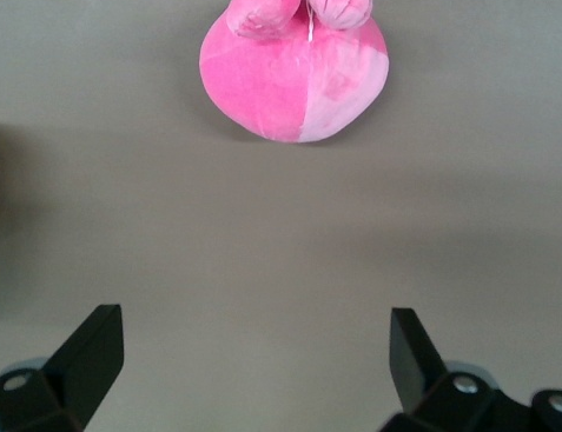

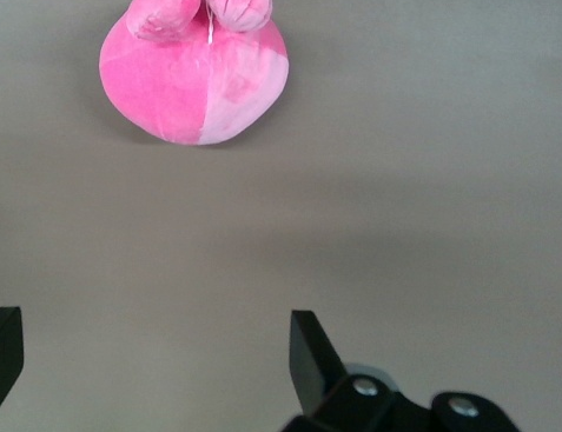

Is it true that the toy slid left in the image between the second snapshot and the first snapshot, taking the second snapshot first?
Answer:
no
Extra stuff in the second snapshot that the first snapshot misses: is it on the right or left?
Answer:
right
